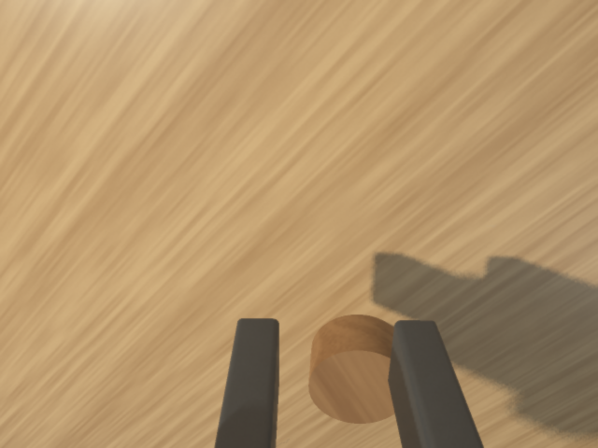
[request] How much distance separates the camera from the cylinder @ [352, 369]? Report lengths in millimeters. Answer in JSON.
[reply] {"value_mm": 191}
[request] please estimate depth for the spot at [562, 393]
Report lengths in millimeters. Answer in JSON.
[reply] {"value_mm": 216}
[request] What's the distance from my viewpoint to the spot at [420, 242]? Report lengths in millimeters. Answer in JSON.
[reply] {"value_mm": 186}
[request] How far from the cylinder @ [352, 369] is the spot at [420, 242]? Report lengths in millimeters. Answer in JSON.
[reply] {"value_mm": 54}
